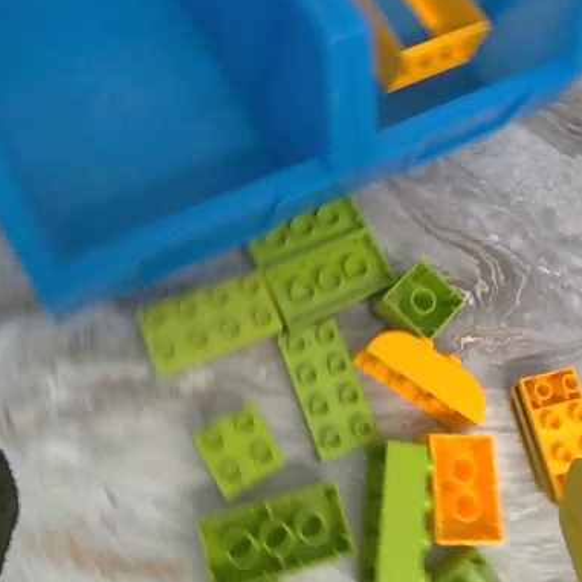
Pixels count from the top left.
[INFO] finger-to-lone green brick at (239, 448) gap: 7.3 inches.
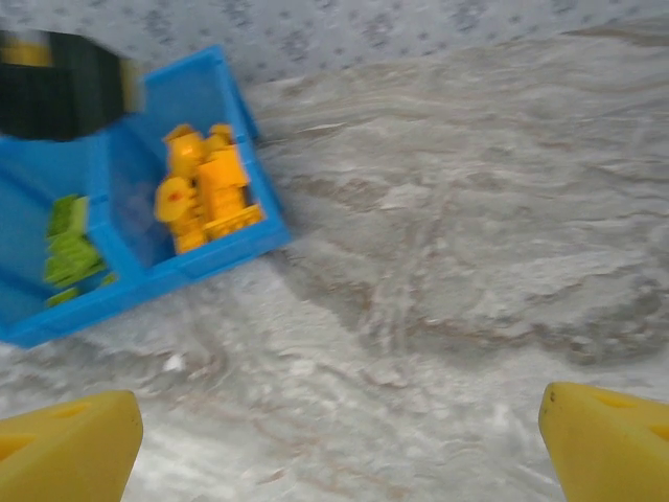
[INFO] finger-to-bin at (199, 261) gap: 12.9 inches.
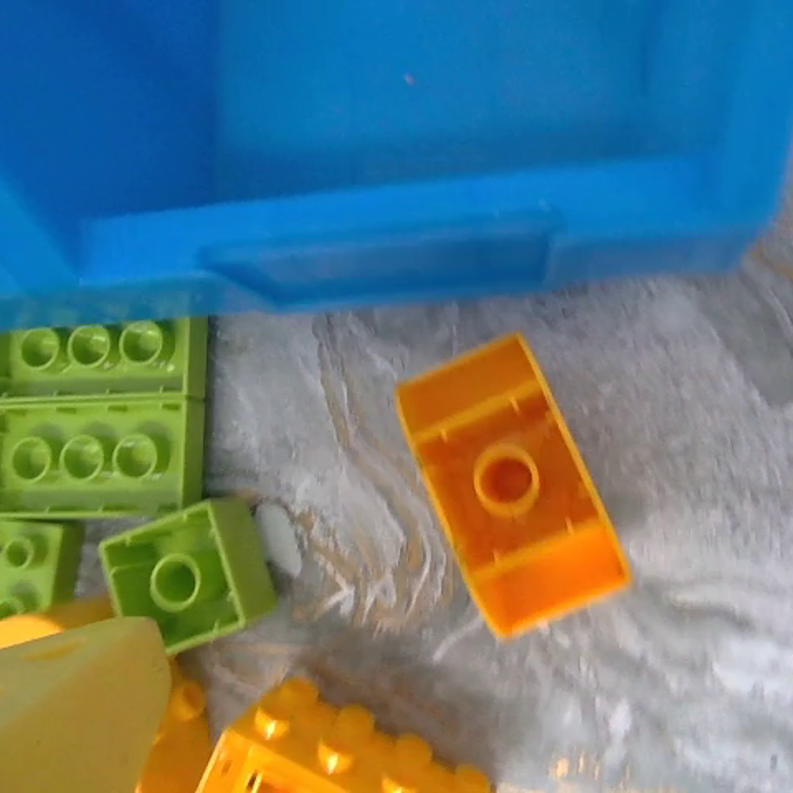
[INFO] finger-to-upside-down orange brick at (511, 484) gap: 2.0 inches.
